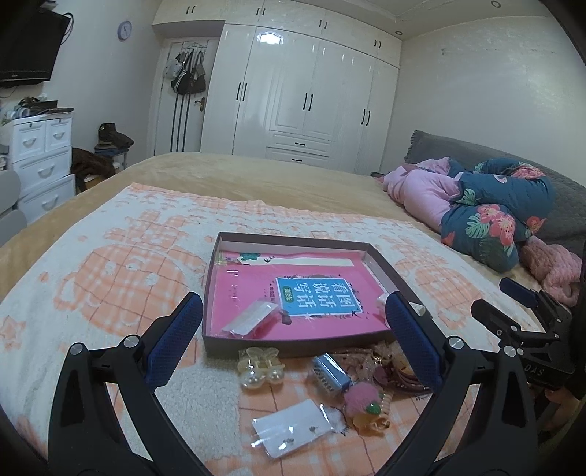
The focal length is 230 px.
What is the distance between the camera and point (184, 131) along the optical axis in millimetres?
2693

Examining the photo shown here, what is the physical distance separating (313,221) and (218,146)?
90.78 inches

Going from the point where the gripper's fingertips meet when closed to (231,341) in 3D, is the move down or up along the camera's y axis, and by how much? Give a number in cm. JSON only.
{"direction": "down", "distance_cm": 6.9}

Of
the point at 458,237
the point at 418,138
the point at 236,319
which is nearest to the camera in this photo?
the point at 236,319

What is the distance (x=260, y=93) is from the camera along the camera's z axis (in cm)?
226.8

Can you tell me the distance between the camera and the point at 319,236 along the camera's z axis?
51.9 centimetres

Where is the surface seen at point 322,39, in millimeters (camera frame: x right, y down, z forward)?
(369, -2421, 2032)

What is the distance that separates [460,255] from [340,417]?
69.0 centimetres

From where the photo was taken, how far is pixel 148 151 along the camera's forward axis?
2.703 metres

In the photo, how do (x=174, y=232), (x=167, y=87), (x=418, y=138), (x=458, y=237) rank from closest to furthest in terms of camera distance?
1. (x=174, y=232)
2. (x=458, y=237)
3. (x=418, y=138)
4. (x=167, y=87)

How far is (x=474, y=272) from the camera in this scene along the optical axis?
19.23 inches

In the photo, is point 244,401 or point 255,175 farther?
point 255,175

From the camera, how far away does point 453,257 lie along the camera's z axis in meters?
0.561

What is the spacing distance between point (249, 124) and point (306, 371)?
8.788 feet

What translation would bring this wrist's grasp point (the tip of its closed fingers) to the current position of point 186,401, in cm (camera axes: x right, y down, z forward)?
(-9.5, 11.7, 1.4)

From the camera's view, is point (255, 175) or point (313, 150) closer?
point (255, 175)

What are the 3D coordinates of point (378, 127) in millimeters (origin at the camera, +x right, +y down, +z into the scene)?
(1172, -1441, 2672)

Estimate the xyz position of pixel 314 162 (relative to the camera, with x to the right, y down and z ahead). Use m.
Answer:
(0.281, -0.897, 2.757)

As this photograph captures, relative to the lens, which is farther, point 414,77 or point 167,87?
point 167,87

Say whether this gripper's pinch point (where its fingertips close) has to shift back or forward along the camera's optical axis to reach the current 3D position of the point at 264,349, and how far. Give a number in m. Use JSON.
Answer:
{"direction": "forward", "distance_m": 0.070}

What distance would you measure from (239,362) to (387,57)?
3.534 metres

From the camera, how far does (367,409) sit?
147mm

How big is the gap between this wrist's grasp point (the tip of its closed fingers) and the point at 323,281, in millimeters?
245

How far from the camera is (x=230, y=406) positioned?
15.3cm

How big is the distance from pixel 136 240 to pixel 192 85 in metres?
3.040

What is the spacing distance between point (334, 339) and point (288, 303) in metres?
0.102

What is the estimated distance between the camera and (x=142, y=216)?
43.9 cm
